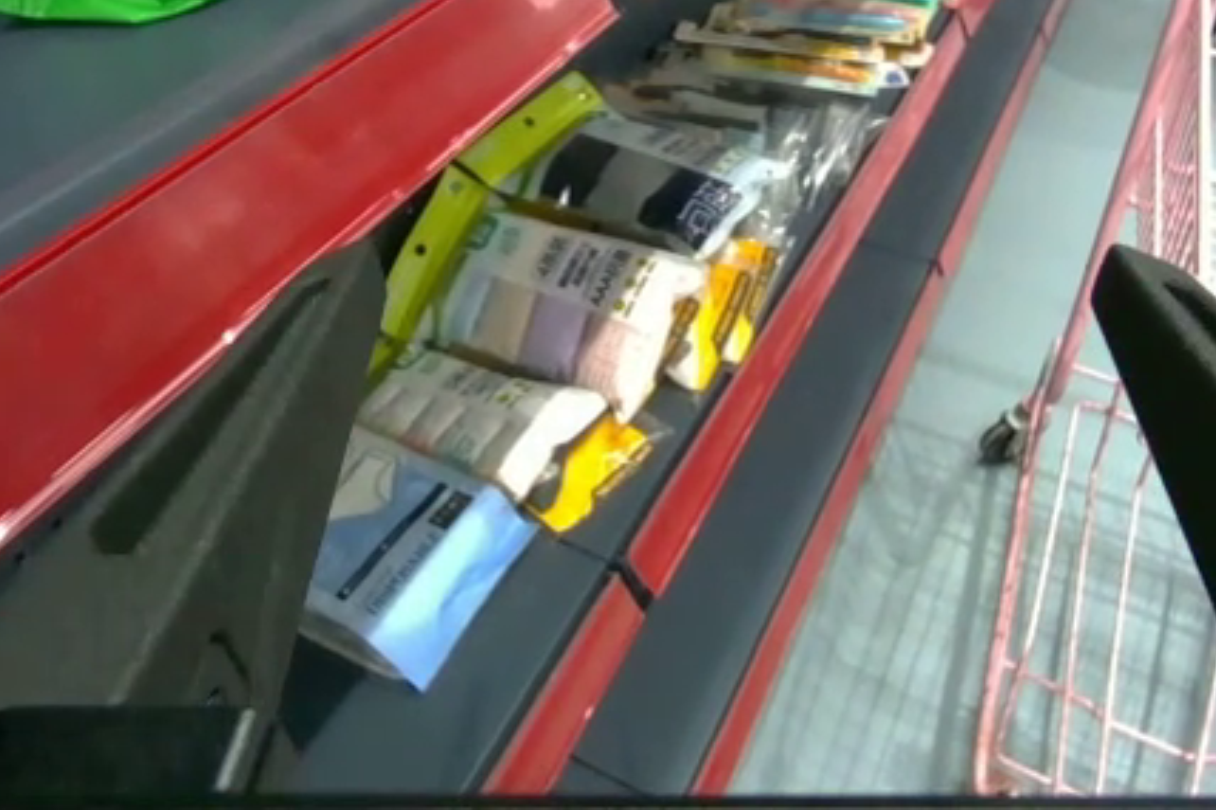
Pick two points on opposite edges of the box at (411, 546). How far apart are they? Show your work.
Physical span ≈ 12.7 cm
Edge pixels: (359, 664), (448, 467)
Apparent span = √((448 − 359)² + (664 − 467)²) = 216 px
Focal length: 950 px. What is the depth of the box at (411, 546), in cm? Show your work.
Depth = focal length × physical span ÷ apparent span = 950 × 12.7 ÷ 216 = 55.9 cm
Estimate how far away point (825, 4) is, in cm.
111.3
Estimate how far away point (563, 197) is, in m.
0.759
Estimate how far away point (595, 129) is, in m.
0.801
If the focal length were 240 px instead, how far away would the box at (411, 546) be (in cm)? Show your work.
Depth = focal length × physical span ÷ apparent span = 240 × 12.7 ÷ 216 = 14.1 cm
